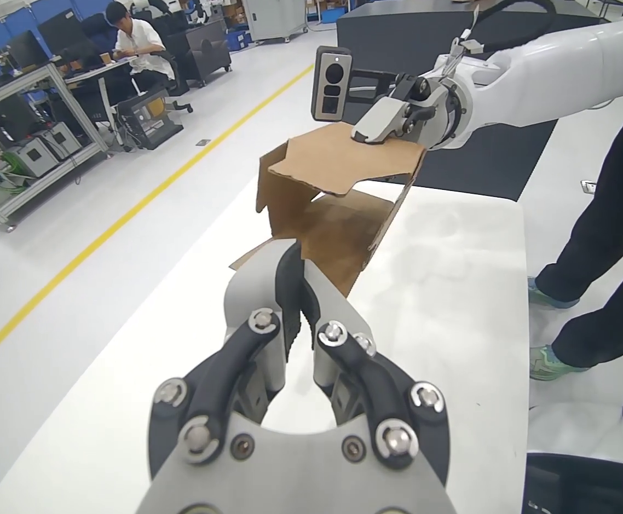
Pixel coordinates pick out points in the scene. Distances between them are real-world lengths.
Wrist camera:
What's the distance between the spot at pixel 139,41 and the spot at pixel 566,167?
I get 3.84 m.
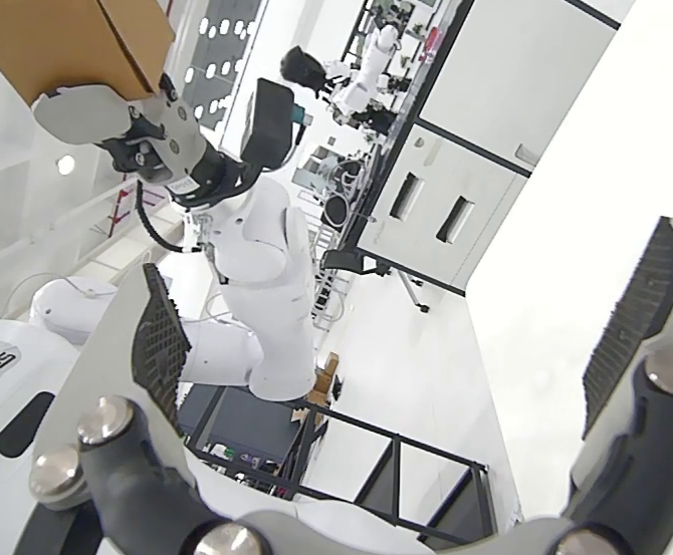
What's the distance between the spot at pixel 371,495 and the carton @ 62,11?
I get 1.72 m.
